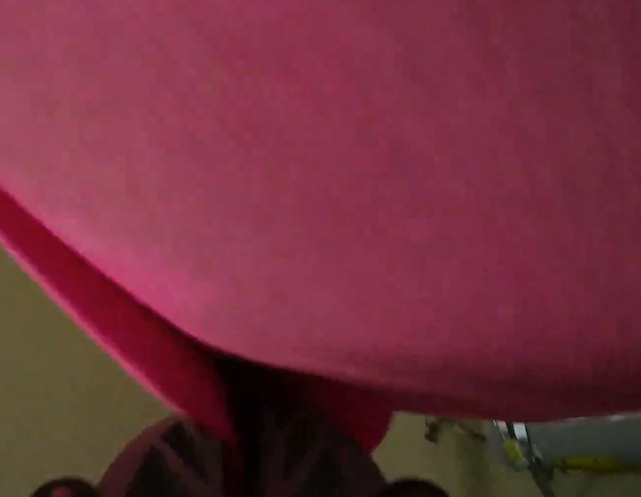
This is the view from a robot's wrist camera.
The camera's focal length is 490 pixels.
distance camera to the spot at <97, 420>: 1.8 m
distance camera to the spot at <581, 430>: 1.5 m
distance camera to the spot at <460, 467>: 2.2 m
distance camera to the spot at <516, 428>: 1.7 m
distance camera to the spot at <570, 437>: 1.5 m
distance camera to the spot at <121, 402>: 1.9 m
